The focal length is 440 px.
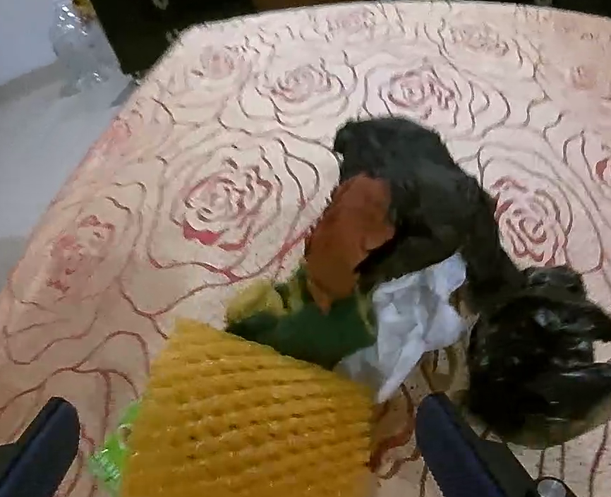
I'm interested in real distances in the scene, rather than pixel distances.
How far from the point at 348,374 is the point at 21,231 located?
1140mm

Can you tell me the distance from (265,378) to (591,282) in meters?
0.160

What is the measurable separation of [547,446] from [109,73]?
1.937 m

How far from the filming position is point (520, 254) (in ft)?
0.637

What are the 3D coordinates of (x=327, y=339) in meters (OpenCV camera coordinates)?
(0.008, 0.032, 0.154)

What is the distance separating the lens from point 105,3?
3.731ft

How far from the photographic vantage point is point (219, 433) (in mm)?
117

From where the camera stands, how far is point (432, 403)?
104 mm

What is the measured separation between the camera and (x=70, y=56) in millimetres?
1507

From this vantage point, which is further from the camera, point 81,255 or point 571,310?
point 81,255

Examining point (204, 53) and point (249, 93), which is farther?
point (204, 53)

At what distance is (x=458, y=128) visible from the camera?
0.882 feet

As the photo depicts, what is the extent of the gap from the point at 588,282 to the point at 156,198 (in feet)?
0.829

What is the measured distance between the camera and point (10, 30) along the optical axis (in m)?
1.635

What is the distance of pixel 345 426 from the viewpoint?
5.17 inches

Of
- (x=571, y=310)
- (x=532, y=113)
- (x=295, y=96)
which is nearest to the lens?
(x=571, y=310)

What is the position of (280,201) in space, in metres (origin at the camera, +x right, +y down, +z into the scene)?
(-0.014, -0.026, 0.245)
